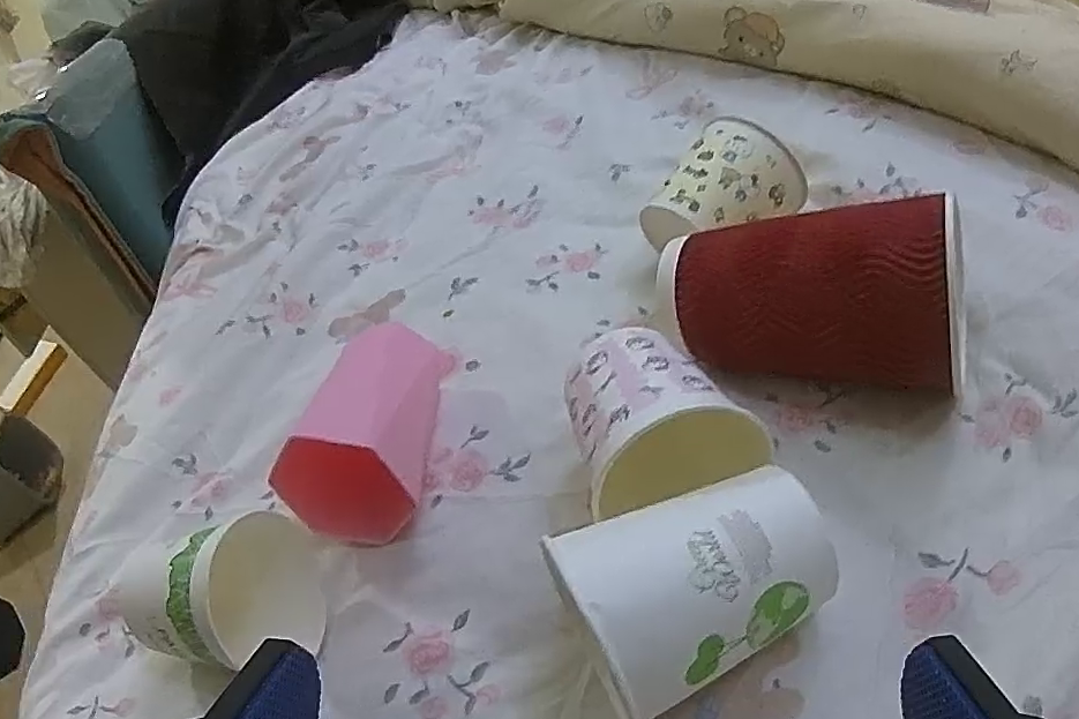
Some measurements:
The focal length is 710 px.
Question: If a cursor moved straight across the picture from right to left, would it pass the flower-print cup at pixel [680, 589] before the white cup at pixel [224, 589]? Format: JSON
Answer: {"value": "yes"}

Question: Looking from the camera, where would a wedge on the dark red ribbed cup at pixel [853, 291] stop it from drifting sideways into the flower-print cup at pixel [680, 589], left or right? Format: JSON
Answer: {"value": "left"}

Question: If the white cup at pixel [224, 589] and the dark red ribbed cup at pixel [853, 291] traded places, would the white cup at pixel [224, 589] end up to the right or left of the dark red ribbed cup at pixel [853, 291]? Format: JSON
Answer: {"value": "right"}

